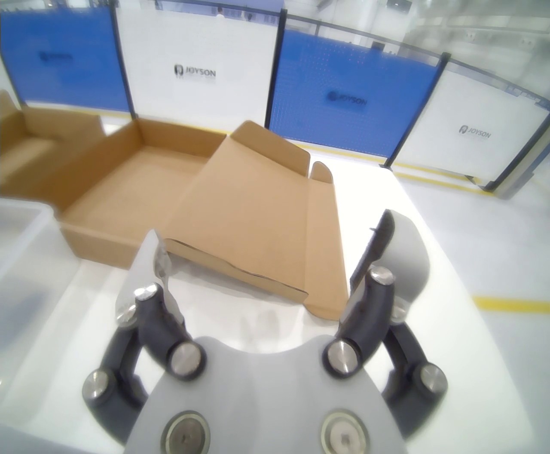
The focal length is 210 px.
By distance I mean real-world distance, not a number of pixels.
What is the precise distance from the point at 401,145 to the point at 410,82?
0.66 meters

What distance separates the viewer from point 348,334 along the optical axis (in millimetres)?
67

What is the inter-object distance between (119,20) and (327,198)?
8.616ft

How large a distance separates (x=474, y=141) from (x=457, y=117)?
1.433 ft

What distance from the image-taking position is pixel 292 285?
275mm

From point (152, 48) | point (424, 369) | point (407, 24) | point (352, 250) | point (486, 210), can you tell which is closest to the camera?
point (424, 369)

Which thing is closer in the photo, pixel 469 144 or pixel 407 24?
pixel 407 24

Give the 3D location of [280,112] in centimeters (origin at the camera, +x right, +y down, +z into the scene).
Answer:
(12.7, -114.6, 216.0)

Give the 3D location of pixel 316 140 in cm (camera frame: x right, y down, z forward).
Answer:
(54.5, -93.0, 237.0)

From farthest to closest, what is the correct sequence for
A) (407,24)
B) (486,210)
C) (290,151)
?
1. (486,210)
2. (407,24)
3. (290,151)

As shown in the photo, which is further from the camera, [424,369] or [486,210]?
[486,210]

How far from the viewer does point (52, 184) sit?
0.985 ft

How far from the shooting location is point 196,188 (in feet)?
1.04

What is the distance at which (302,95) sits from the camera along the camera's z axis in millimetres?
2022

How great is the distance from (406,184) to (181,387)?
9.055 feet

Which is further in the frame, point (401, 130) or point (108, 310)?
point (401, 130)

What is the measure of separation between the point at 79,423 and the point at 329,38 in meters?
2.46

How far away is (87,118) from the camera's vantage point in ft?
1.42

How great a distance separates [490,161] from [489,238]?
1193 mm

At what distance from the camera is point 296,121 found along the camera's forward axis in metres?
2.22

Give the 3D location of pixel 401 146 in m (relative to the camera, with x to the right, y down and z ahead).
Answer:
(1.540, -0.860, 2.324)

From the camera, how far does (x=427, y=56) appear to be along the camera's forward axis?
173.2 centimetres

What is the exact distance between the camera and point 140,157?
18.17 inches
